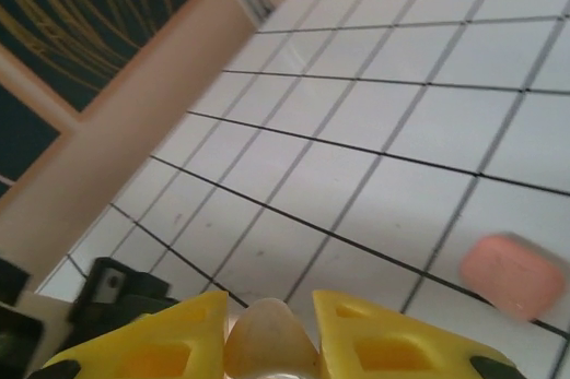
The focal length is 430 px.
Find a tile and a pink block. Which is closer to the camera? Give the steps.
Tile: pixel (452, 128), depth ≈ 41.5 cm
Pink block: pixel (510, 275), depth ≈ 28.4 cm
Compare the depths: 28.4 < 41.5
Closer: pink block
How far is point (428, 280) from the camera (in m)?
0.33
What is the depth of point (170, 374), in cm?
7.1
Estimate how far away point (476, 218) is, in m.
0.34
